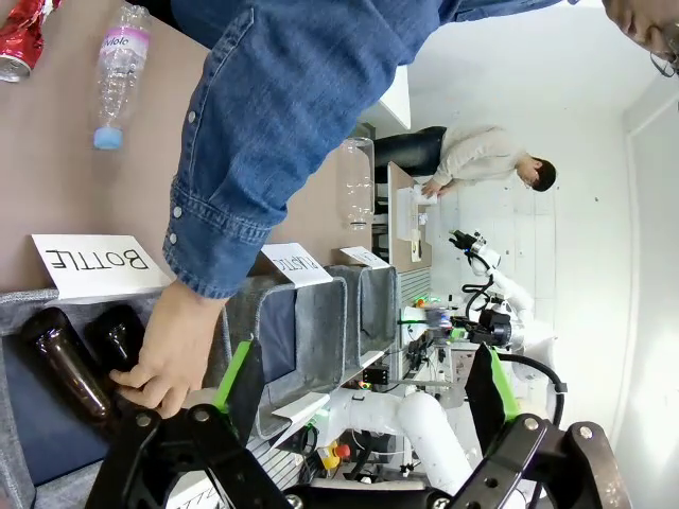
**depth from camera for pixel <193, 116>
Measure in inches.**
10.3 inches

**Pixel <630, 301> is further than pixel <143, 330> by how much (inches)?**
81.2 inches

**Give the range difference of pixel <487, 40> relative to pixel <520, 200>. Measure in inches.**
-38.9 inches

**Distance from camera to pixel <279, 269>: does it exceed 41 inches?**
No

